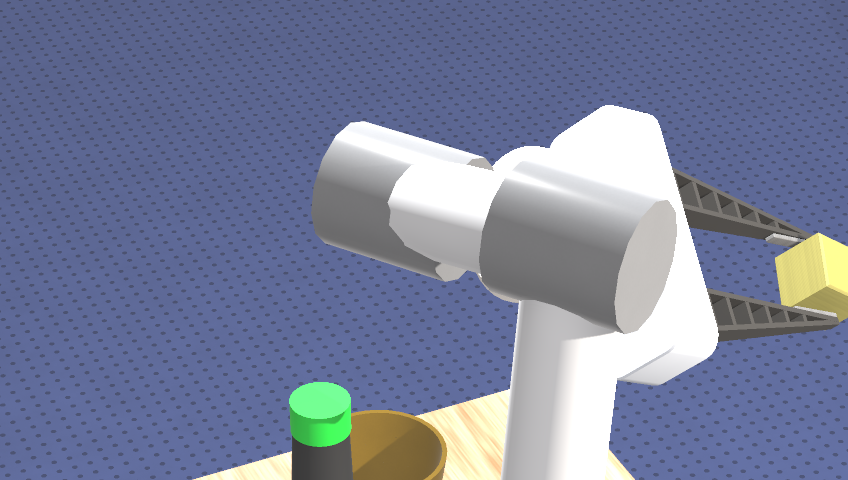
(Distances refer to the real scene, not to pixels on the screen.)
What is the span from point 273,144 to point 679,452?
762mm

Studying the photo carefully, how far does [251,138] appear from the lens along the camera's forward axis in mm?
3602

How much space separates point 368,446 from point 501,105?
6.223ft

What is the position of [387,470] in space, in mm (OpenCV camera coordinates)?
(-22, 141, 1803)

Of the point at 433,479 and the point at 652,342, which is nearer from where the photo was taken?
the point at 652,342

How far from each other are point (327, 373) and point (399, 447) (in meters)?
1.406

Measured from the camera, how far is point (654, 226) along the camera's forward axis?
1.132 metres

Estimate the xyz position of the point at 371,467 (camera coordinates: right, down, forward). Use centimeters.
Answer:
(-3.2, 13.9, 180.2)

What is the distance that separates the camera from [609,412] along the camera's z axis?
1.172m

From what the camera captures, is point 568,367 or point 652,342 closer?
point 568,367

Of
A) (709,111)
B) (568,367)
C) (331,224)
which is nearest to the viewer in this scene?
(568,367)

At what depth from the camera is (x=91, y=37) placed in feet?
12.503

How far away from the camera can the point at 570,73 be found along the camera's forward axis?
3730mm

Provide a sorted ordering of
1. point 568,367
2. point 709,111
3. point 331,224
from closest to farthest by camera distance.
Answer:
point 568,367
point 331,224
point 709,111

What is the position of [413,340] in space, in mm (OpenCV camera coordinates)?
(-12, 111, 3247)

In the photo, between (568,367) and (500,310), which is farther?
(500,310)

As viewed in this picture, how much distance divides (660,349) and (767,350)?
76.58 inches

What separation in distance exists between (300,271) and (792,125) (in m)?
0.674

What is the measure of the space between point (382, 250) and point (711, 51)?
8.482 ft

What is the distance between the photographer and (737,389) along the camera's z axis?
10.398ft

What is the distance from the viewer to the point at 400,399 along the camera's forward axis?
10.357 feet

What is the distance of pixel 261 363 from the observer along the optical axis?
321.2cm

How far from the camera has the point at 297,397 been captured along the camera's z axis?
1438 millimetres
